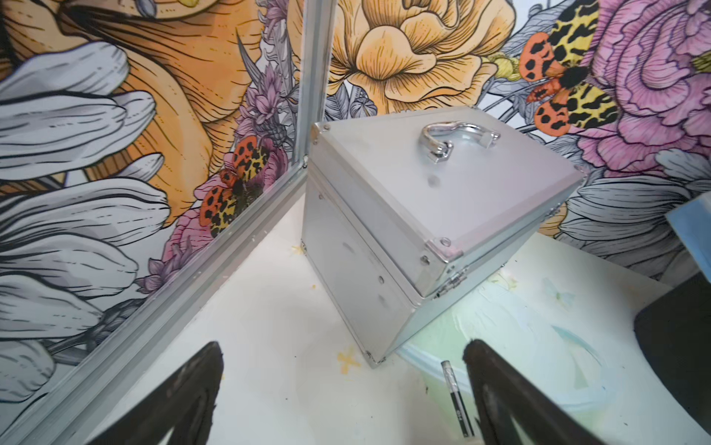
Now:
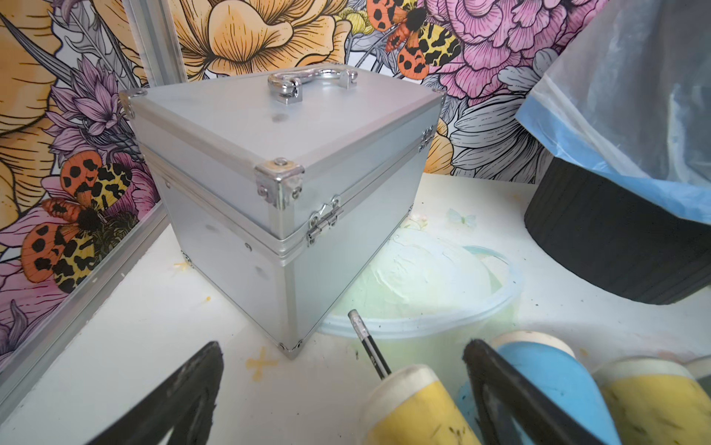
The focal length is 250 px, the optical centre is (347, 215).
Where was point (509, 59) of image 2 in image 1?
[679, 141]
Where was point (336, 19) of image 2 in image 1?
[483, 60]
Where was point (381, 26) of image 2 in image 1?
[530, 76]
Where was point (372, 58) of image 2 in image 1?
[508, 104]
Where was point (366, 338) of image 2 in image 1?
[455, 392]
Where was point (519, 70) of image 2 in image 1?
[688, 156]
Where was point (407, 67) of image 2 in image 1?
[544, 121]
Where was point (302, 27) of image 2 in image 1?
[446, 61]
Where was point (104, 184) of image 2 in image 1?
[253, 161]
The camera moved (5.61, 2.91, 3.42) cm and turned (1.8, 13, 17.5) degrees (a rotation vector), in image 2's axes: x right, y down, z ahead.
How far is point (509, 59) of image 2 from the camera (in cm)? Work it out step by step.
In image 1: (679, 141)
Lens distortion: small, but non-square pixels can throw off triangulation
Depth ≈ 37.5 cm
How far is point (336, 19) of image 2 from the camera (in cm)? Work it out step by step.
In image 1: (483, 60)
Lens distortion: small, but non-square pixels can throw off triangulation
Depth ≈ 34.7 cm
